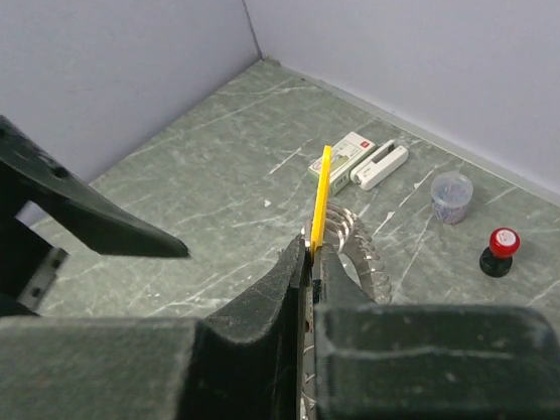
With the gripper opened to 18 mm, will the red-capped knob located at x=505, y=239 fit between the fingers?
No
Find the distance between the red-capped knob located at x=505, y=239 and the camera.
Approx. 49.7 cm
